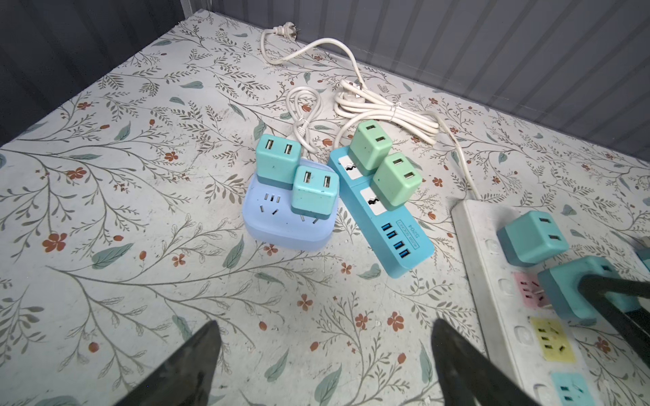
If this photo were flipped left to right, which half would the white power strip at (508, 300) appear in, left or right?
left
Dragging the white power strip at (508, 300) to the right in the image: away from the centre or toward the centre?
away from the centre
